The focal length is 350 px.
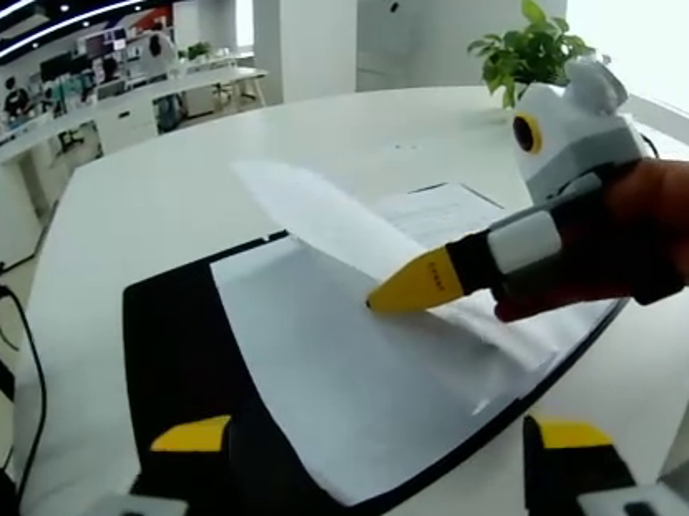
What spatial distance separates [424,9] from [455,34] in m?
0.43

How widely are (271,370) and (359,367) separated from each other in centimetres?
7.0

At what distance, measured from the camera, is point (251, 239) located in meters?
0.42

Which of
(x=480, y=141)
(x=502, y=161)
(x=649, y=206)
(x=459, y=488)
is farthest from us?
(x=480, y=141)

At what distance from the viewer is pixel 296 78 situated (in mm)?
2621

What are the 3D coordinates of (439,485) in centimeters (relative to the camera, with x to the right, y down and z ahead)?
(5.7, 14.5, 18.3)

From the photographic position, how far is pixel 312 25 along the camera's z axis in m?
2.42

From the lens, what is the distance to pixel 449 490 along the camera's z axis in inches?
7.04

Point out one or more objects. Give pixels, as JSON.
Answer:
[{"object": "page", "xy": [329, 219]}]

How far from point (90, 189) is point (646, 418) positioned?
0.97m

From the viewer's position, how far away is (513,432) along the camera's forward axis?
0.20m

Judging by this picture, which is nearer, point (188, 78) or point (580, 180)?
point (580, 180)

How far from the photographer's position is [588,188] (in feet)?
0.45

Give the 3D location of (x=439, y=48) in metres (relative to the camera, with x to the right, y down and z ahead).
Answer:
(0.791, -1.865, 2.625)

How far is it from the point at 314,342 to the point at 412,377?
85 millimetres

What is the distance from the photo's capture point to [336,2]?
7.812 ft

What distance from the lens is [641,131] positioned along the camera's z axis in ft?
3.55

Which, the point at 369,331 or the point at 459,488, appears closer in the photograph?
the point at 459,488
